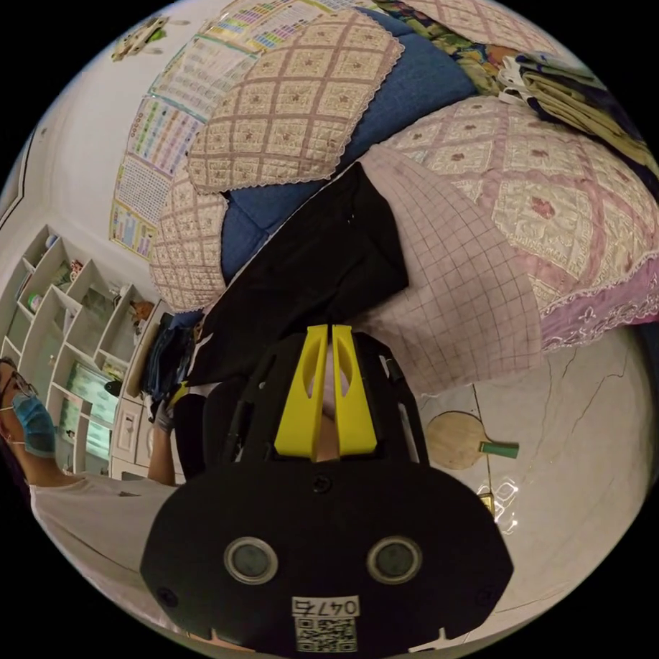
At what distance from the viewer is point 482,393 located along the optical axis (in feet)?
1.896

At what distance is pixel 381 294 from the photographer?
0.276 meters

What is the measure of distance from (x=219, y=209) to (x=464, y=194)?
42.93 inches

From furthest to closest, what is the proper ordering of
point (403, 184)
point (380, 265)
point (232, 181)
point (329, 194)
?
point (232, 181) > point (329, 194) > point (403, 184) > point (380, 265)

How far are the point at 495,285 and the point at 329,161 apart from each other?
729mm

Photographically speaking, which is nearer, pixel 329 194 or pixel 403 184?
pixel 403 184

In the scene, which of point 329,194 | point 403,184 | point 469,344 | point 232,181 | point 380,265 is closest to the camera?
point 469,344

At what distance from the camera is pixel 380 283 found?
0.276 meters

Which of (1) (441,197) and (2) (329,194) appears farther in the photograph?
(2) (329,194)

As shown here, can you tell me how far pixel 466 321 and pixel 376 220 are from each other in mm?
234

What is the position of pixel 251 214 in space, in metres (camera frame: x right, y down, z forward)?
(-0.390, -0.565, 0.861)

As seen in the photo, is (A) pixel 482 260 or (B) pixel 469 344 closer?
(A) pixel 482 260

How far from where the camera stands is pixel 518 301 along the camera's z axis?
175 millimetres

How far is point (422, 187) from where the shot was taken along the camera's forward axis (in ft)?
0.920

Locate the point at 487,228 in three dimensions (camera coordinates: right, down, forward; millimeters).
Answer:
(197, -127, 186)

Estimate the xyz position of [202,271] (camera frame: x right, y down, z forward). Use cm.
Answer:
(-78.0, -35.0, 107.0)

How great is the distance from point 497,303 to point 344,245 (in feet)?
0.894

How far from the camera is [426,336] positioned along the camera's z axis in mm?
253

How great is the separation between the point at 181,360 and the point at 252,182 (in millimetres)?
1156

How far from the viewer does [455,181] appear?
26.8 cm

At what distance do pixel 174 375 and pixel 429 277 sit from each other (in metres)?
1.484

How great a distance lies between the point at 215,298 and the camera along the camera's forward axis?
1.225 metres

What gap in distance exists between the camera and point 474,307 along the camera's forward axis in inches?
8.31
